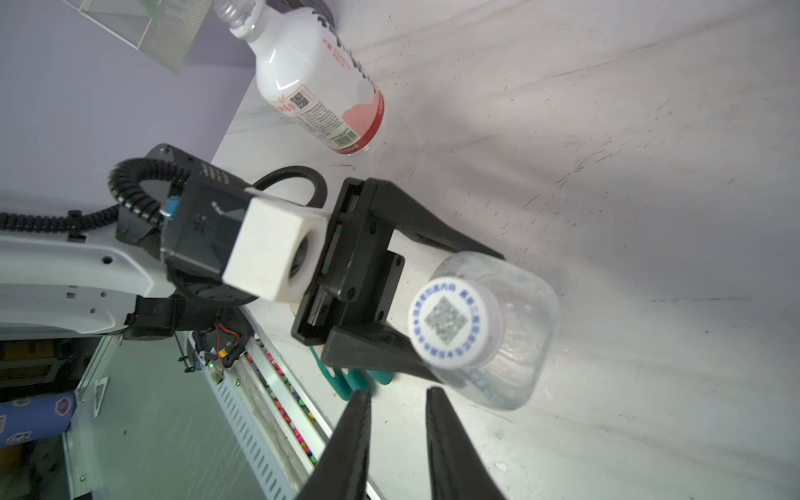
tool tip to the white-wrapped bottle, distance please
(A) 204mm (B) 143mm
(A) 204mm
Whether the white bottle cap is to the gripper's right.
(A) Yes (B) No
(A) Yes
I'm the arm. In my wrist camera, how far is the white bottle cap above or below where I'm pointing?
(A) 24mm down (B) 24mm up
(B) 24mm up
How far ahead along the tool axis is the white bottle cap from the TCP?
11mm
